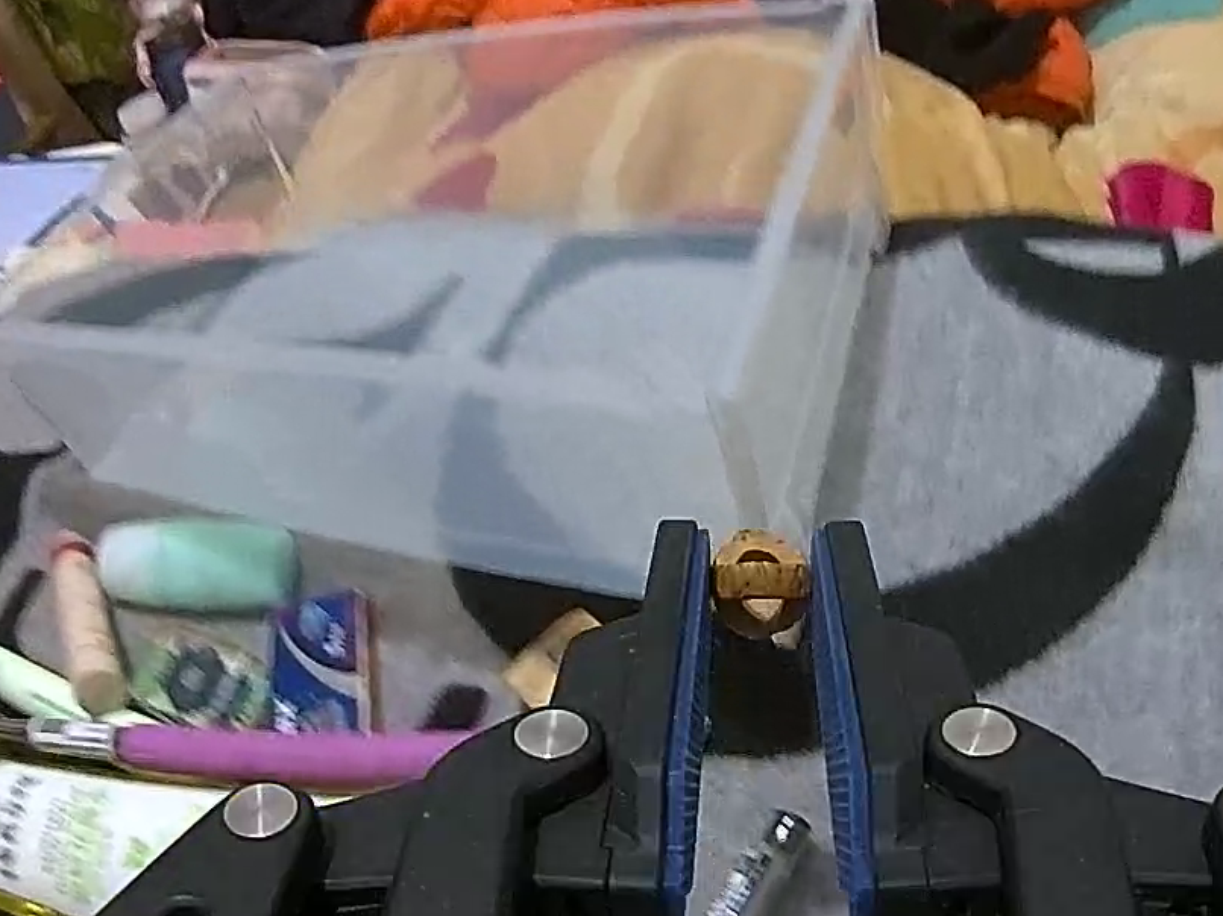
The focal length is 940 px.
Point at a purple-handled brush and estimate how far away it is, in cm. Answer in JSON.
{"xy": [219, 749], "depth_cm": 16.2}
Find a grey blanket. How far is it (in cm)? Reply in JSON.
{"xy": [1144, 530], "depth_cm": 19.5}
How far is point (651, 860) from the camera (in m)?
0.064
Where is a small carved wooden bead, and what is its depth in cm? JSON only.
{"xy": [760, 586], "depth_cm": 11.7}
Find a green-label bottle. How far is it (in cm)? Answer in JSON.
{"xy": [52, 840], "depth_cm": 13.6}
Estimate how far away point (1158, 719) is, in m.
0.165
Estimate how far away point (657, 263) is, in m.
0.303
